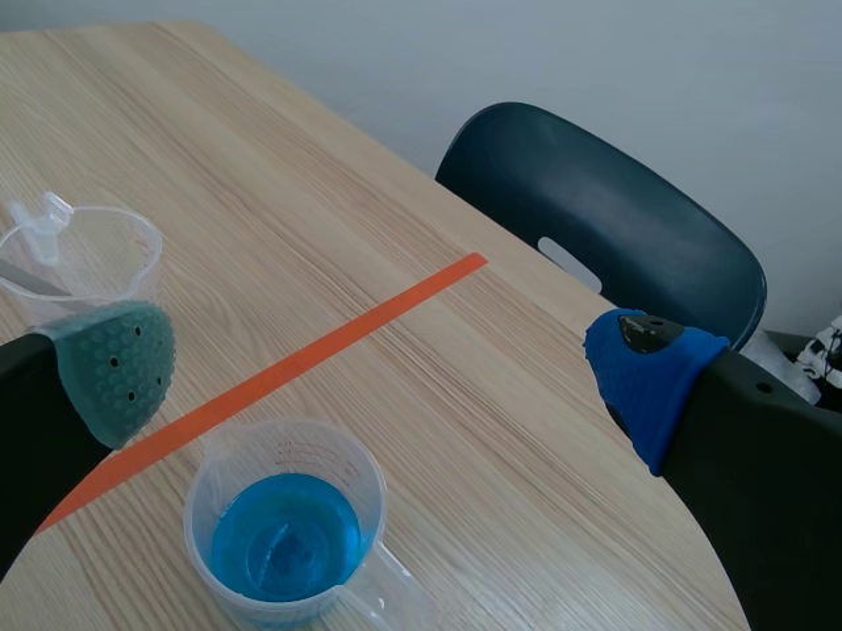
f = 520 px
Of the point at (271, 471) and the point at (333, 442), the point at (333, 442) is higher.
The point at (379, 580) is 8.3 cm above the table.
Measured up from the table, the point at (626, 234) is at 1.6 cm.
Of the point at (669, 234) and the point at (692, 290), the point at (692, 290) is lower.
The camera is 33.2 cm above the table.
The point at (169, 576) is 0.0 cm above the table.
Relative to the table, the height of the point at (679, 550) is 0.0 cm.
